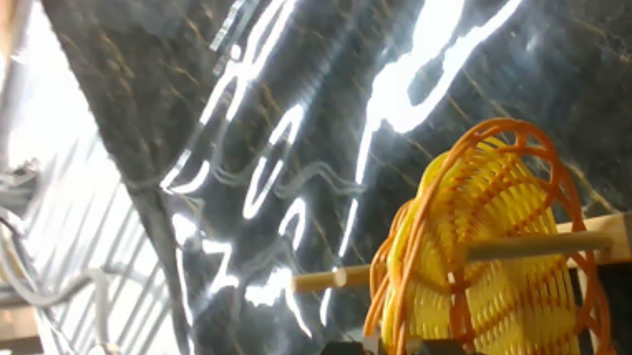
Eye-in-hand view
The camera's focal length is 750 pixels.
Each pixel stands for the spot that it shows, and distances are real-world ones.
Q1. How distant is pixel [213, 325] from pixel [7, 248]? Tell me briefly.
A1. Approximately 57.0 centimeters.

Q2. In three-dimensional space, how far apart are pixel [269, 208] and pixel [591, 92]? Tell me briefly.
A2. approx 30.1 centimeters

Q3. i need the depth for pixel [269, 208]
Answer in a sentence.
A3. That's 59.6 centimeters.

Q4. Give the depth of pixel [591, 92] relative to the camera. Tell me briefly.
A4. Maybe 35.7 centimeters.

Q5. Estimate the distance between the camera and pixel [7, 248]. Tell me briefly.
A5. Approximately 112.3 centimeters.

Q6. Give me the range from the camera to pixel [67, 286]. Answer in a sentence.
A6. Its depth is about 93.9 centimeters.

